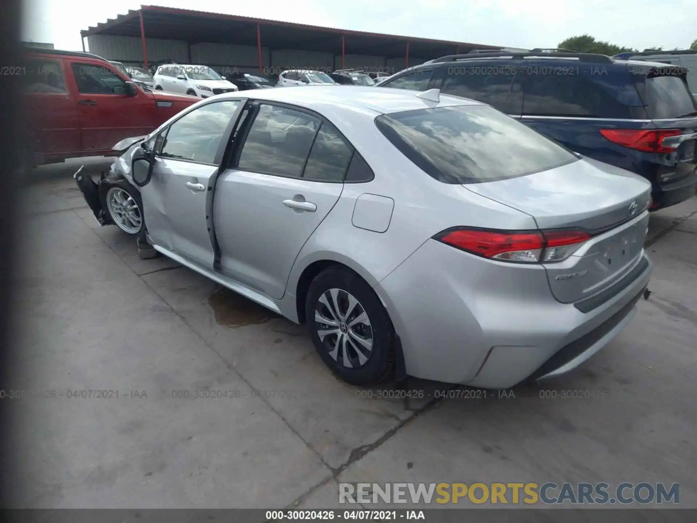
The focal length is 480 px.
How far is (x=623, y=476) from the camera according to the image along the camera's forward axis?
7.20ft

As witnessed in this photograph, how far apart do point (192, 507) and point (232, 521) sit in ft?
0.61

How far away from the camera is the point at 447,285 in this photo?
84.5 inches

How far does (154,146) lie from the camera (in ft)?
13.3

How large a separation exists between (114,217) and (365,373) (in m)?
3.49

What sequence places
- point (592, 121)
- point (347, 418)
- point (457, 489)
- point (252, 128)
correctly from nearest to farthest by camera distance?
point (457, 489) → point (347, 418) → point (252, 128) → point (592, 121)

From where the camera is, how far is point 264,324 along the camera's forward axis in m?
3.51

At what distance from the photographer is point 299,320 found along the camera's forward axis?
302 centimetres

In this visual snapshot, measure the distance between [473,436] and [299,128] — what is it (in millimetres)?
2024

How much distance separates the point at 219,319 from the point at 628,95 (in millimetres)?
4228

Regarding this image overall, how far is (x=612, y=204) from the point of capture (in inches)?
91.1

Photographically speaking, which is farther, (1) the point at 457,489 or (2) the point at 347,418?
(2) the point at 347,418

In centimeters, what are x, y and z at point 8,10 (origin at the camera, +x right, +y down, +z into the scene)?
(-104, -77, 147)

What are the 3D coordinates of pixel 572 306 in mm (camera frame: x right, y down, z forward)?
(1024, 205, 2195)

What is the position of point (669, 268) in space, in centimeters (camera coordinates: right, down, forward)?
(301, 7, 450)

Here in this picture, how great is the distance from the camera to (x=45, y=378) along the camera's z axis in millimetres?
2832

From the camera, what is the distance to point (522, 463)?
2.27 meters

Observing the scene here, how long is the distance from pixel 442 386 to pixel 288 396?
0.91 meters

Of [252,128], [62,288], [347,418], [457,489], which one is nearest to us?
[457,489]

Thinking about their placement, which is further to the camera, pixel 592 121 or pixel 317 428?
pixel 592 121

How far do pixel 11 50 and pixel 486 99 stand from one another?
5084 mm

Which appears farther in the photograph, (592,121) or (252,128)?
(592,121)

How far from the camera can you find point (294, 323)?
3.56 meters
